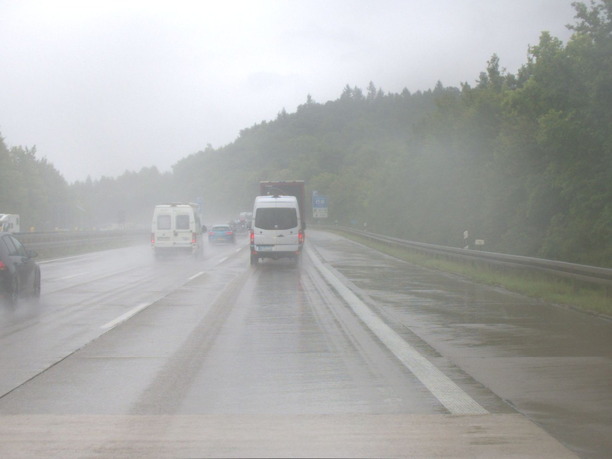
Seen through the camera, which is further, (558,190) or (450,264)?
(558,190)

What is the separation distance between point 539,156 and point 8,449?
150 feet

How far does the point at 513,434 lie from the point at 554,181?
135 ft

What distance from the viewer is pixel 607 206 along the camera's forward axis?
135 feet

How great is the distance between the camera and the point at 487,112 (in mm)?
64435

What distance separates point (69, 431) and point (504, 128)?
5547cm

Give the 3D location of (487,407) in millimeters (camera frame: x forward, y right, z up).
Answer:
(10885, 1506, -1463)

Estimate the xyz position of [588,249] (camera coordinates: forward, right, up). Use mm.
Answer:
(41749, 8951, -634)

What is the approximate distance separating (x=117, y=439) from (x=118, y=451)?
0.80 m

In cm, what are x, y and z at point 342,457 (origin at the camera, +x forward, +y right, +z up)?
(838, 23, -145)

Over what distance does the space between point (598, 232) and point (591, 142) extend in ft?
12.1

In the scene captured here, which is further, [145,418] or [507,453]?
[145,418]

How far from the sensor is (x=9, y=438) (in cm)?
893

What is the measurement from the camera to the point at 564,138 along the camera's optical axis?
43746mm

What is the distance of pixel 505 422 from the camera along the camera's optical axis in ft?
33.1

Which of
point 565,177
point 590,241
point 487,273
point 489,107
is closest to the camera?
point 487,273

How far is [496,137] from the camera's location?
6361cm

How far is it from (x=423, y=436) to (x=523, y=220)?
149 ft

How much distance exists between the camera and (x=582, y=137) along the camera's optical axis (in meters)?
43.9

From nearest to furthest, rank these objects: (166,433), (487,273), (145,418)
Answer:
1. (166,433)
2. (145,418)
3. (487,273)

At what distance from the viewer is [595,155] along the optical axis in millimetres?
43777

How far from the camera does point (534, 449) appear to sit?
28.3 feet

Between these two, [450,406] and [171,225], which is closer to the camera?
[450,406]
